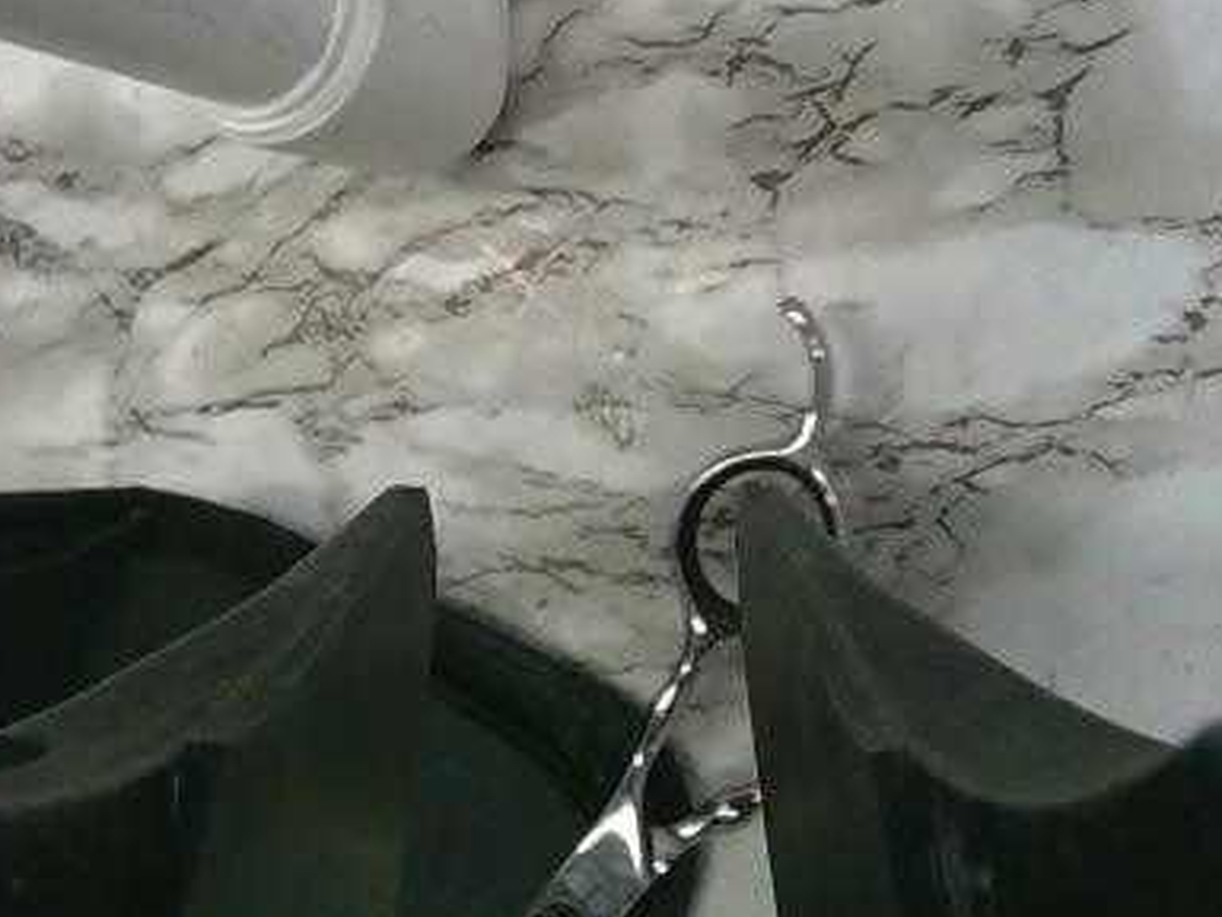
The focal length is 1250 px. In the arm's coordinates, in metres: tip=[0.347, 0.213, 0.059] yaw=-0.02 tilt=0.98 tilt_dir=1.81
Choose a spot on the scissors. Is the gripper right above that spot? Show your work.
Scissors: at (628, 851)
Spot straight below the gripper: (693, 496)
Error right in the image ≈ -0.008 m
Error up in the image ≈ -0.051 m
Image right, in the arm's axes = (cos(yaw), sin(yaw)) = (cos(-0.02), sin(-0.02)) = (1.000, -0.020)
Image up, in the arm's axes = (-sin(yaw), cos(yaw)) = (0.020, 1.000)
Move = error right × image right + error up × image up = -0.008 × (1.000, -0.020) + (-0.051) × (0.020, 1.000) = (-0.009, -0.051) m
New position = tip + move = (0.347, 0.213) + (-0.009, -0.051) = (0.338, 0.162) m
Distance to move = √((-0.009)² + (-0.051)²) = 0.052 m
Lined up (within 0.02 m)? 0.052 ≥ 0.02, so no
